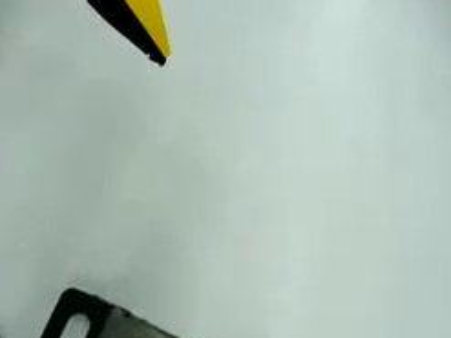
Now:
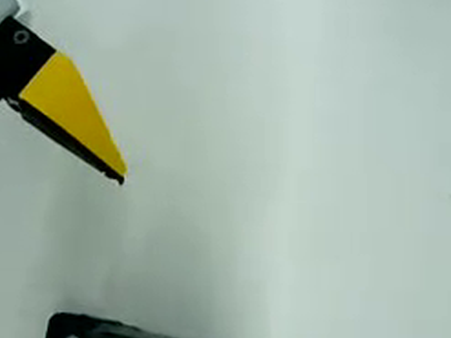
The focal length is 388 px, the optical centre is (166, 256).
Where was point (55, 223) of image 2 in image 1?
[89, 202]
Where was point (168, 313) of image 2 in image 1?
[177, 312]
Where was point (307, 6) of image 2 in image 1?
[359, 69]
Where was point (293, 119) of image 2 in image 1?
[325, 166]
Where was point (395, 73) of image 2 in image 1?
[421, 149]
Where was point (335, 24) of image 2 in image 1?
[379, 92]
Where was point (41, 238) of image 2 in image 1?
[71, 212]
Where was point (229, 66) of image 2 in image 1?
[280, 104]
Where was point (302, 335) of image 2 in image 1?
out of view
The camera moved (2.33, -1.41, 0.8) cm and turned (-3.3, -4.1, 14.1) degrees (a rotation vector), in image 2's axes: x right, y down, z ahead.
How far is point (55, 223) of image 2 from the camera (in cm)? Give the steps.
Same point in image 1: (89, 202)
Lens distortion: small
With the camera's turn undone = (89, 202) rotated by (3.3, 4.1, -14.1) degrees = (103, 197)
Shift in x = 103 - 55 = 48 px
Pixels from centre = 103 - 166 = -63 px
Depth = (focal length * move right - pixels from centre * move ahead) / shift = (388 * 2.33 - (-63) * 0.8) / 48 = (904.04 - (-50.4)) / 48 = 954.44 / 48 = 19.9 cm
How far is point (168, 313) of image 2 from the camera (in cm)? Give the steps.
Same point in image 1: (177, 312)
Lens distortion: small
With the camera's turn undone = (177, 312) rotated by (3.3, 4.1, -14.1) degrees = (215, 282)
Shift in x = 215 - 168 = 47 px
Pixels from centre = 215 - 166 = 49 px
Depth = (focal length * move right - pixels from centre * move ahead) / shift = (388 * 2.33 - 49 * 0.8) / 47 = (904.04 - 39.2) / 47 = 864.84 / 47 = 18.4 cm
